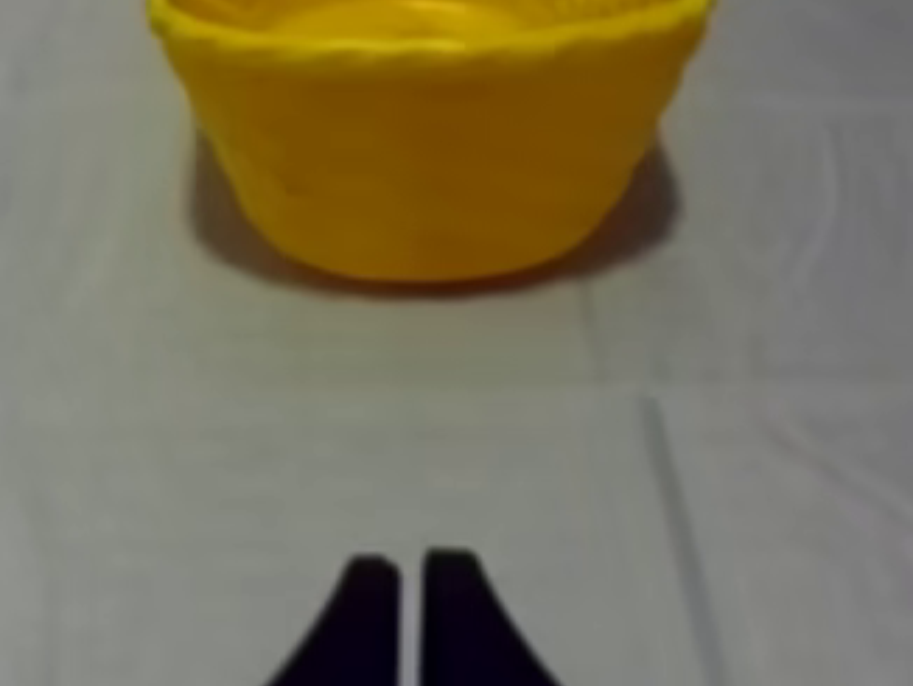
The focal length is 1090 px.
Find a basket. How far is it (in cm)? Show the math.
Position in the image: (432, 138)
Edges: (175, 71), (684, 71)
Size in pixels = 684 − 175 = 509 px
True size ≈ 15.4 cm
Depth = focal length × true size / size in pixels = 1090 × 15.4 / 509 = 33.0 cm
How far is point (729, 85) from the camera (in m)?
0.47
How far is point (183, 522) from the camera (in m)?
0.30
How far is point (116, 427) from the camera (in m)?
0.32
